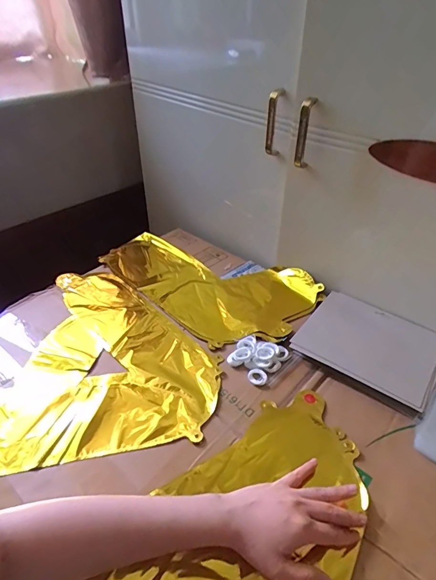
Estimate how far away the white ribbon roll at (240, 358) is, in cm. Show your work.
Edges: (227, 362), (250, 351)
Actual size ≈ 3.9 cm
Apparent size = √((250 − 227)² + (362 − 351)²) = 25 px
Focal length ≈ 380 px
Distance = focal length × actual size ÷ apparent size = 380 × 3.9 ÷ 25 = 59.3 cm
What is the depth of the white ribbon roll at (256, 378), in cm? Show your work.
Edges: (247, 377), (267, 377)
Actual size ≈ 2.9 cm
Apparent size = 267 − 247 = 20 px
Distance = focal length × actual size ÷ apparent size = 380 × 2.9 ÷ 20 = 55.1 cm
